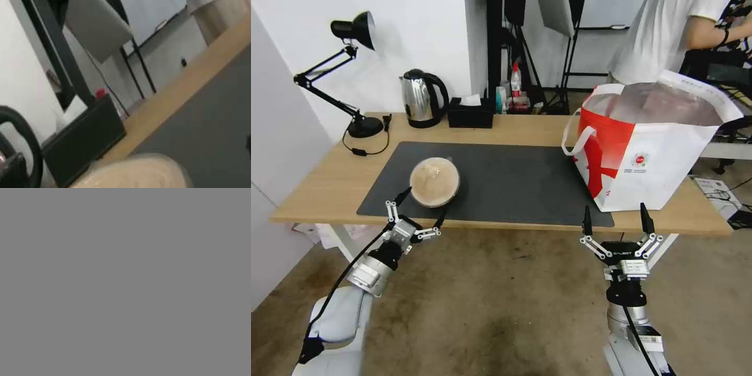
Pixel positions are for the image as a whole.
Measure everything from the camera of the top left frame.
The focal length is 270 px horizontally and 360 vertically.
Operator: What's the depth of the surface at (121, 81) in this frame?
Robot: Around 295.2 cm
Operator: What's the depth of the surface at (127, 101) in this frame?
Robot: Around 301.1 cm
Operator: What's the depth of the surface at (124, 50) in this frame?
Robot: Around 293.1 cm
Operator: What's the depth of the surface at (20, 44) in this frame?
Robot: Around 79.7 cm
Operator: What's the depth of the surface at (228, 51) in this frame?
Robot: Around 72.7 cm
